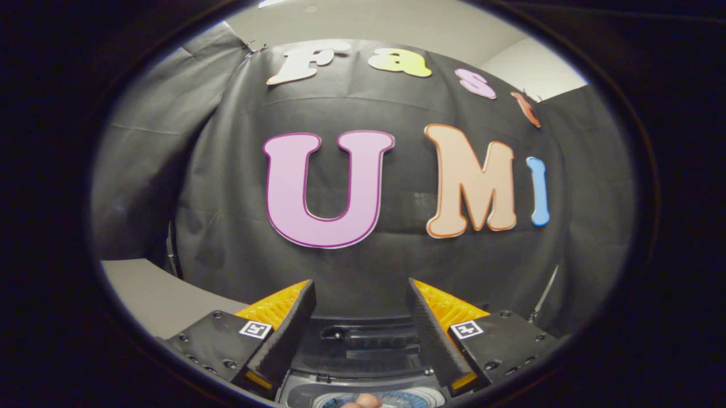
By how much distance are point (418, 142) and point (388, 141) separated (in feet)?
0.244

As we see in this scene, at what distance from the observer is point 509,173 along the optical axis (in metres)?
0.414

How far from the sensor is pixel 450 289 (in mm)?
404

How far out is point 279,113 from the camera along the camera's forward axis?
39.6cm

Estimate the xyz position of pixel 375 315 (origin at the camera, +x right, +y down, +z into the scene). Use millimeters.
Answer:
(21, 298, 398)

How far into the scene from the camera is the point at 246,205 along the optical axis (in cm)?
39.8

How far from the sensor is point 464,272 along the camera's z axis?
404 mm

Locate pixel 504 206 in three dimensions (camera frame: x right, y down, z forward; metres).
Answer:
(0.375, -0.017, 0.407)

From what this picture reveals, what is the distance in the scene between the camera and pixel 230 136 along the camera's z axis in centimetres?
38.6

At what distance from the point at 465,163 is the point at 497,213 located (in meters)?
0.176

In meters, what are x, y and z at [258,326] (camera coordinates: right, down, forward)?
(-0.052, 0.063, 0.061)

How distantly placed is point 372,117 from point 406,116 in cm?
8.5

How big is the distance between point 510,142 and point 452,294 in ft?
1.863

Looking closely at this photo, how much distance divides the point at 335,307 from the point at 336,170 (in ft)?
1.229

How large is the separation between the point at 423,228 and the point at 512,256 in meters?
0.331

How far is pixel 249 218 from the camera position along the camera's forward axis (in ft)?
1.307

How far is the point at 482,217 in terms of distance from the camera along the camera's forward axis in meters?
0.394

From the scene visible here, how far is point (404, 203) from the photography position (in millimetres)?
392
